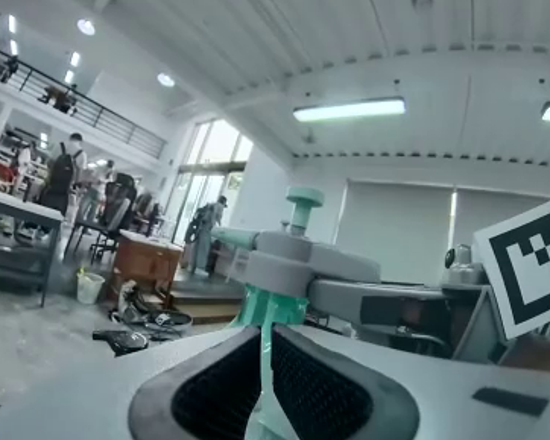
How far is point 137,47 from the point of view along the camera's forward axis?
5.913 feet

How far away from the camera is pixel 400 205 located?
10.891ft

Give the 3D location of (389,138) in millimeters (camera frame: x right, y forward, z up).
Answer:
(1627, 2971, 1131)

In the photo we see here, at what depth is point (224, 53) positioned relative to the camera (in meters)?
2.11

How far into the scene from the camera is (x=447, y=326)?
12.0 centimetres

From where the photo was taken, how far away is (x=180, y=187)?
524.6 centimetres

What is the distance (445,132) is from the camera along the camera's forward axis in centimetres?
241.4

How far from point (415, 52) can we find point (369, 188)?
2.28 meters

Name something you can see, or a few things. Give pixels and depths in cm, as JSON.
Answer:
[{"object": "bottle", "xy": [281, 266], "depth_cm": 18.9}]

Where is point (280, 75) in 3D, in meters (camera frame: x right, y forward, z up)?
(0.076, 2.300, 1.620)

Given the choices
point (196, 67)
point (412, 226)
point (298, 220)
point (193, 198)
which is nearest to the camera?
point (298, 220)

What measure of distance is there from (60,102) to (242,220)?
5507mm

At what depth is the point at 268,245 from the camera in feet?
0.67

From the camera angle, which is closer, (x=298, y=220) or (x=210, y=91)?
(x=298, y=220)

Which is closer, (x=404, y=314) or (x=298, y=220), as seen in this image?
(x=404, y=314)

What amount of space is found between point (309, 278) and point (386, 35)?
2.21m

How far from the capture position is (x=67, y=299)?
1567 mm

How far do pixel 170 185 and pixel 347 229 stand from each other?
410.2cm
